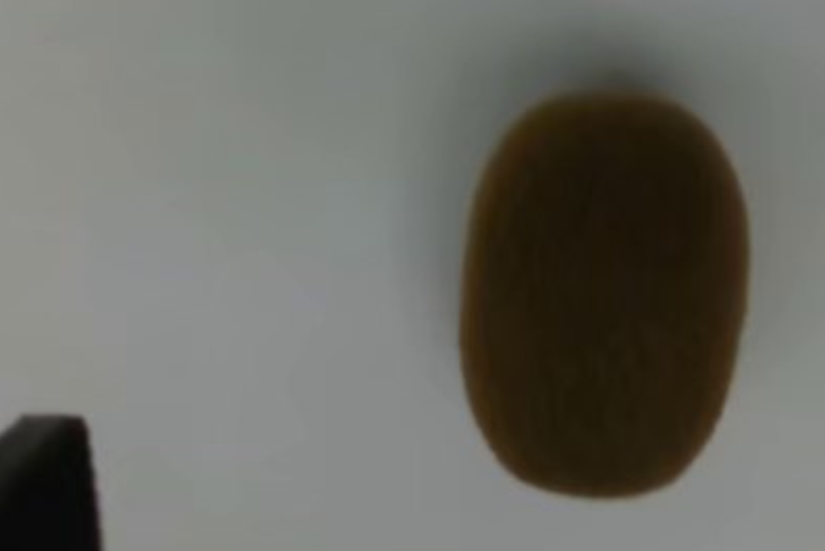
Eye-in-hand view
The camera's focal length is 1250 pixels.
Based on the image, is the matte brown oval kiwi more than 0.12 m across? nope
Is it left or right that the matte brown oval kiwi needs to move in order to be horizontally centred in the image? left
